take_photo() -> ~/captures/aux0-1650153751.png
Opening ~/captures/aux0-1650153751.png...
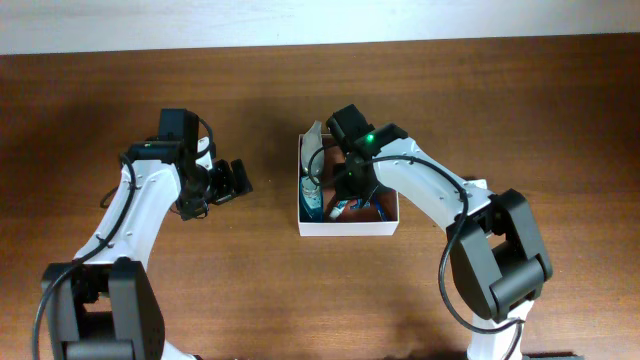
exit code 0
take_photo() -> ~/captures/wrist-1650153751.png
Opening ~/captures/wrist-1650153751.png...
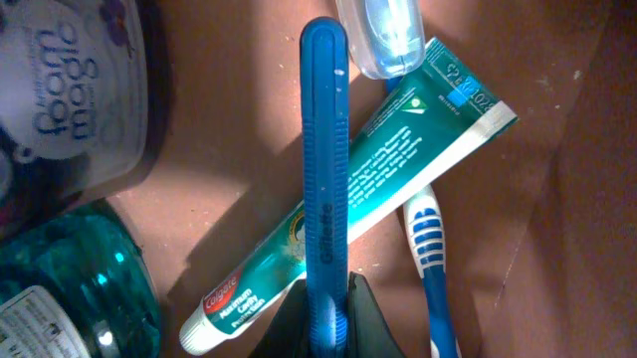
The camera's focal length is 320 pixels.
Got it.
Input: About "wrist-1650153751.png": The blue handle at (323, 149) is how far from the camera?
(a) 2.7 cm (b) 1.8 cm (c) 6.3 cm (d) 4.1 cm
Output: c
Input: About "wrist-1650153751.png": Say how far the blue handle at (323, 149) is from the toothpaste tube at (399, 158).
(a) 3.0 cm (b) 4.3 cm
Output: b
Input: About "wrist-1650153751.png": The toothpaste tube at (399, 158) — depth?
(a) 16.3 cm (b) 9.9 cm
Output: b
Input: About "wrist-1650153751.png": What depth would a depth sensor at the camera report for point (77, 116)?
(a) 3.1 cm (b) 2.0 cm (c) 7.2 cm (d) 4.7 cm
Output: c
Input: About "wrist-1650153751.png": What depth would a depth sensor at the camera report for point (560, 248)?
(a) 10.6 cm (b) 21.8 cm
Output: a
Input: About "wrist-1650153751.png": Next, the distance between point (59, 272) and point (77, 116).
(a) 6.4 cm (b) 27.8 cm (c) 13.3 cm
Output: a
